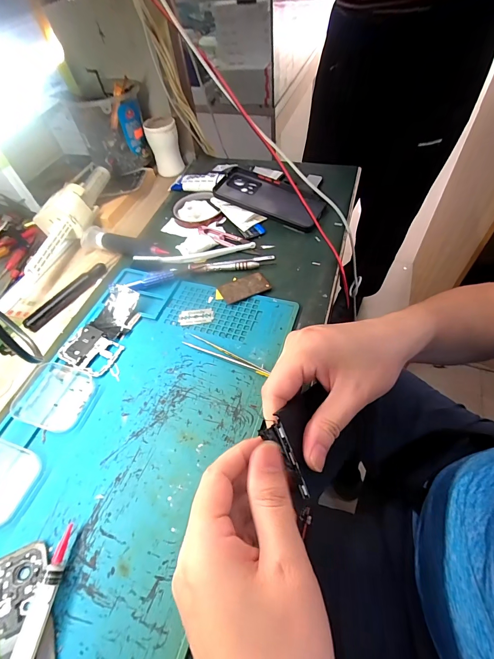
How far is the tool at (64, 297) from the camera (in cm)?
41.8
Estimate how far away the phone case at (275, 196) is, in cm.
48.5
